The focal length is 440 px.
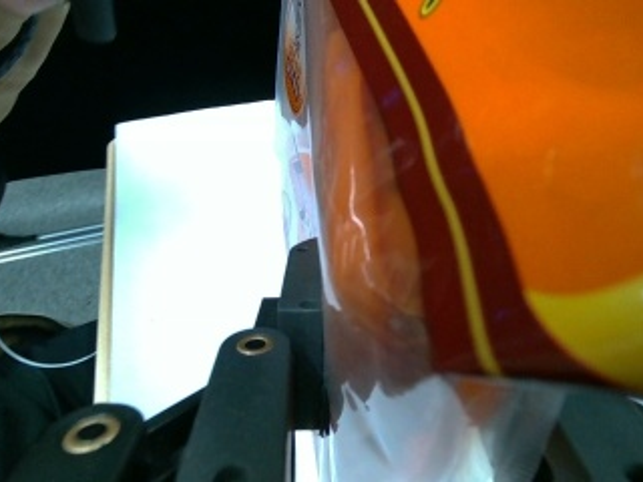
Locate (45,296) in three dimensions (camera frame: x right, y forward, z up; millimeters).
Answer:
(-747, 1200, -150)

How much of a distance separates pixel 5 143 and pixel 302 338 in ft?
5.55

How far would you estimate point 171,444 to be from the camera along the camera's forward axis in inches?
2.66

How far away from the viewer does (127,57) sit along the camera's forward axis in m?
1.21

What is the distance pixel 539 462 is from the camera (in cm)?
6.2

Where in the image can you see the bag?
[533,181]

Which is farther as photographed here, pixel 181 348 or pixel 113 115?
pixel 113 115

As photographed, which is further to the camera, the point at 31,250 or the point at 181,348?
the point at 31,250

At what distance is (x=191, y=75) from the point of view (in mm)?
1237

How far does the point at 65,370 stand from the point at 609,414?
419 millimetres

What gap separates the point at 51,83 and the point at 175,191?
1.18 meters

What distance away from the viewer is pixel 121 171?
45.0cm

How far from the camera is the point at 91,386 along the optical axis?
36.9 centimetres

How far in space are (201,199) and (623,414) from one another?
0.39m

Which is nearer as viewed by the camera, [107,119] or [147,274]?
[147,274]

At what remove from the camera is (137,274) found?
0.35 m

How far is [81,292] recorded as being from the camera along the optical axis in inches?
47.62

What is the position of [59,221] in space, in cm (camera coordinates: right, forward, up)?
(-83.4, 141.1, 6.1)
